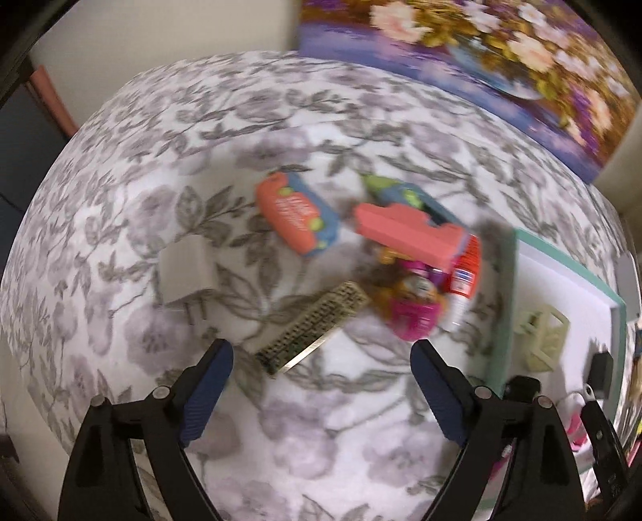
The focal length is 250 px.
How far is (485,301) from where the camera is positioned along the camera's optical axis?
0.17m

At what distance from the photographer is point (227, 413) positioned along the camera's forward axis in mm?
143

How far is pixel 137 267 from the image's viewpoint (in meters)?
0.17

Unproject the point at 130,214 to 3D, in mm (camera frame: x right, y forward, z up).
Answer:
(-194, 192, 63)

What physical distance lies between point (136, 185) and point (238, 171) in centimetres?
12.4

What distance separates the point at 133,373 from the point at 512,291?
11.97 inches

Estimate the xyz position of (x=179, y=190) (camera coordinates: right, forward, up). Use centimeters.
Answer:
(-13.4, 19.9, 8.1)

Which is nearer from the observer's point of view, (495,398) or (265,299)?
(495,398)

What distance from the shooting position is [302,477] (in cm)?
12.9

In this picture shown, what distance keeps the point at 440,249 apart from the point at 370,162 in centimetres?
12.0

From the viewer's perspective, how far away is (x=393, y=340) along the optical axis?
16.0 centimetres

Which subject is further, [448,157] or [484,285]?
[448,157]

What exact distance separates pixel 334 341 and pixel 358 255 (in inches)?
2.52

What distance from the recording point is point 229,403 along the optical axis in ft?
0.48

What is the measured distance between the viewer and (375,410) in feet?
0.48

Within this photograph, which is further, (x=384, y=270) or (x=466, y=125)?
(x=466, y=125)

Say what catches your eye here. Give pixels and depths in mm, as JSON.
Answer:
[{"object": "white plug adapter", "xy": [187, 275], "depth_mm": 148}, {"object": "glue stick", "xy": [462, 289], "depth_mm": 152}, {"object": "orange-and-blue packet", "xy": [295, 213], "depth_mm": 166}, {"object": "pink block", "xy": [405, 231], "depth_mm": 139}, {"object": "flat keypad-like strip", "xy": [313, 327], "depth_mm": 149}, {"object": "magenta toy", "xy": [413, 317], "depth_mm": 132}]

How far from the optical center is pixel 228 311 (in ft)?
0.55
